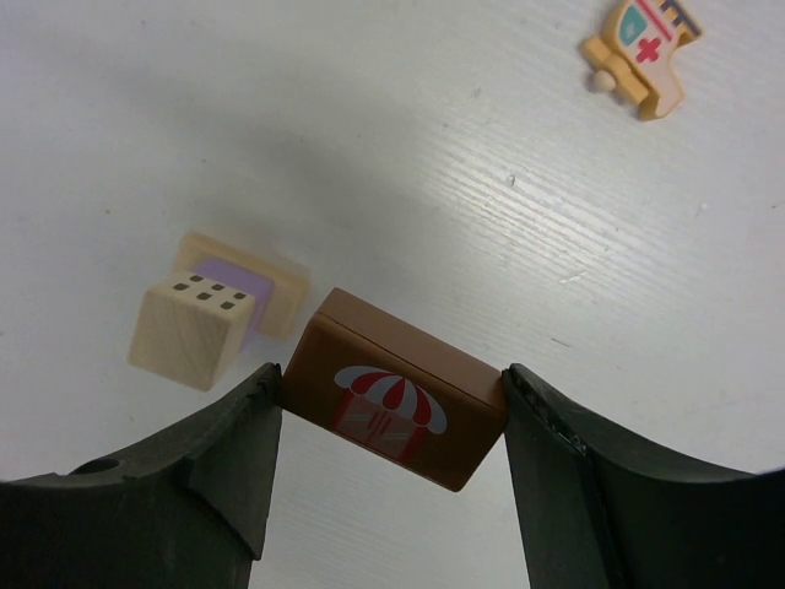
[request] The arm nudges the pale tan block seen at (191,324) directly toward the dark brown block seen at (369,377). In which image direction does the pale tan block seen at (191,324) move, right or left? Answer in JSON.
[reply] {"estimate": "right"}
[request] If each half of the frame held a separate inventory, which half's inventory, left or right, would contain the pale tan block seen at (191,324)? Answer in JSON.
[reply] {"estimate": "left"}
